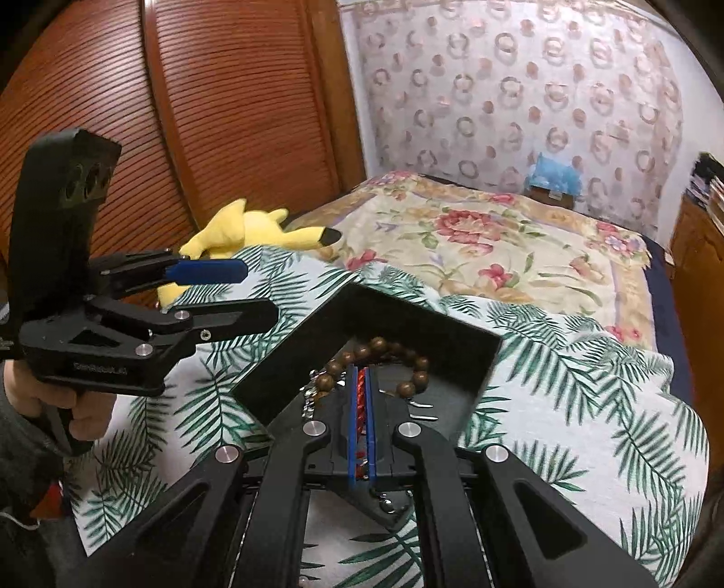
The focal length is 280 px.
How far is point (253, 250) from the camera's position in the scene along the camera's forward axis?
42.1cm

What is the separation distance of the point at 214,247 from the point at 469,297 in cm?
64.6

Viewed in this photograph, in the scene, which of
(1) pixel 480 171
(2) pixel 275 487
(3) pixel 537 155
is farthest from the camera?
(1) pixel 480 171

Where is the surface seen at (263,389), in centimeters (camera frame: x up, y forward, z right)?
(-5.9, 18.1, -6.8)

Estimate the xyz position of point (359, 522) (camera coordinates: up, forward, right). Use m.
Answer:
(-0.137, 0.137, -0.001)

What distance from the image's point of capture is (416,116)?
1.66 meters

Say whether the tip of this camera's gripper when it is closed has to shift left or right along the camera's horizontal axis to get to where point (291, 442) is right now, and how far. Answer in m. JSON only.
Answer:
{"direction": "left", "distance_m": 0.021}

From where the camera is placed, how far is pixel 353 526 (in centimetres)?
13.5

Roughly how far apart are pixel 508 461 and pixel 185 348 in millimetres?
122

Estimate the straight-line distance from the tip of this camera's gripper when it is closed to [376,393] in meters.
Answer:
0.03

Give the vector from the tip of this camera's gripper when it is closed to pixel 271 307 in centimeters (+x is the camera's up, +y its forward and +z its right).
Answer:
(3.5, 0.8, -4.6)

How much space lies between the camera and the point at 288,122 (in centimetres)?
94.9

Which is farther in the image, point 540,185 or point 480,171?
point 480,171

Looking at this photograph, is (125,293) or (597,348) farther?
(597,348)

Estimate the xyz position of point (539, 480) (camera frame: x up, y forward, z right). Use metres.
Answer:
(-0.047, 0.052, 0.048)

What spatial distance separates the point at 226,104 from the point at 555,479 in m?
1.18

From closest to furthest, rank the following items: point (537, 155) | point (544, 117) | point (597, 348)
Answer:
1. point (597, 348)
2. point (544, 117)
3. point (537, 155)

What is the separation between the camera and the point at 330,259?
2.798 feet

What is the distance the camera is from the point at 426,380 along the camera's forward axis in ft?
0.65

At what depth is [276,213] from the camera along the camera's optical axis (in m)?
0.86

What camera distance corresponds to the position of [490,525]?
49mm

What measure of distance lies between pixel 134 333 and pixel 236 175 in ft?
3.24

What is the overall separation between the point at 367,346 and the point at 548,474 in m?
0.17

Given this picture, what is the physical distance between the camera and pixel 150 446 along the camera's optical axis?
187 mm

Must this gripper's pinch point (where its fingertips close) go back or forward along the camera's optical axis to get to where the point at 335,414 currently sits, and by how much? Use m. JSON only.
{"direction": "back", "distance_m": 0.039}

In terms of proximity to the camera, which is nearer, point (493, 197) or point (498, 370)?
point (498, 370)

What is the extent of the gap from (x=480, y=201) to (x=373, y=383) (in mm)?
1214
